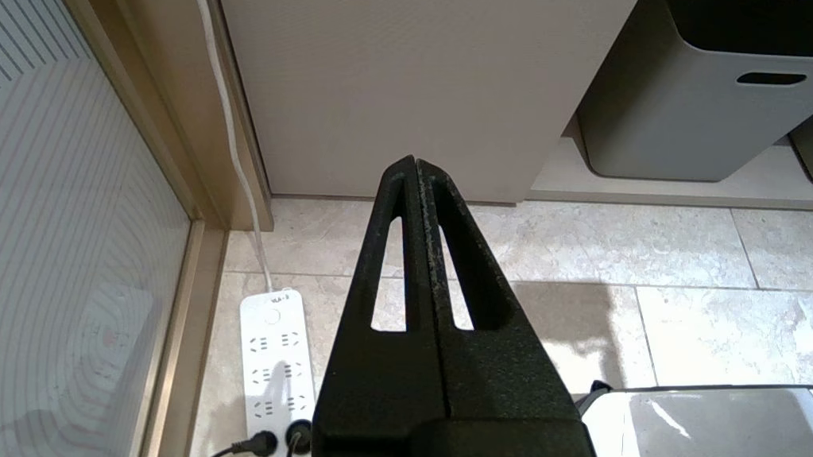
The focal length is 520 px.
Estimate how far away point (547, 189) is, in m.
0.835
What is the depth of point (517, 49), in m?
0.548
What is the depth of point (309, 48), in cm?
55.0
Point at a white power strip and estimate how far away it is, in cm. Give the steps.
Location: (272, 322)
Opposite edges: (244, 380), (312, 375)
Size in pixels = √((312 − 244)² + (380 − 375)²) = 68 px
Physical size ≈ 9.1 cm
Depth = focal length × physical size ÷ size in pixels = 520 × 9.1 ÷ 68 = 69.6 cm
